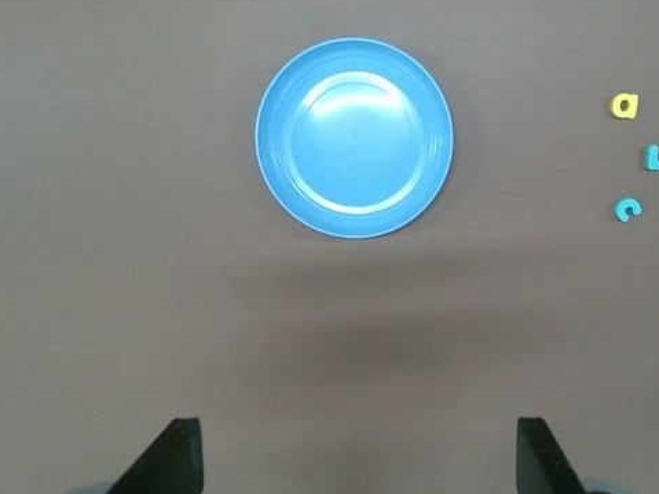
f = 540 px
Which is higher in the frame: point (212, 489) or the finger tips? the finger tips
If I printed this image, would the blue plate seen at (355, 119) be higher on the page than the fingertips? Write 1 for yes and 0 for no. 1
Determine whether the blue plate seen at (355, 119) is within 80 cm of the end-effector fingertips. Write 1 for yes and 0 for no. 1
